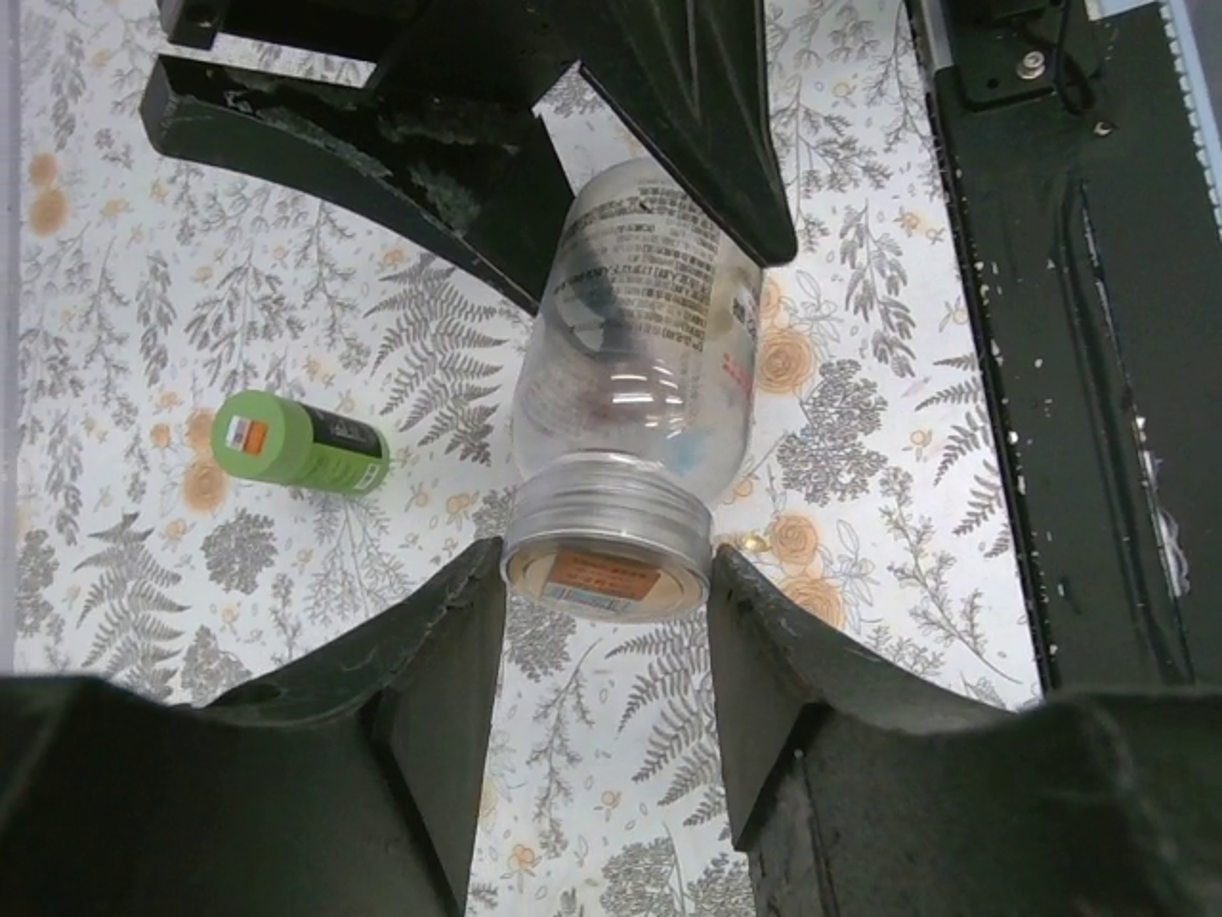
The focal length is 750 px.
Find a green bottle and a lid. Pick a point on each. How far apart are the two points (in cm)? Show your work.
Green bottle: at (270, 438), depth: about 40.2 cm
Lid: at (608, 543), depth: about 12.5 cm
Difference across the image: about 18.7 cm
Depth difference = 40.2 - 12.5 = 27.7 cm
Total distance = sqrt(difference across the image^2 + depth difference^2) = sqrt(18.7^2 + 27.7^2) = 33.4 cm
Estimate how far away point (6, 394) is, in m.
0.600
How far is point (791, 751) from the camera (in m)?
0.078
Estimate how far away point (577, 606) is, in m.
0.149
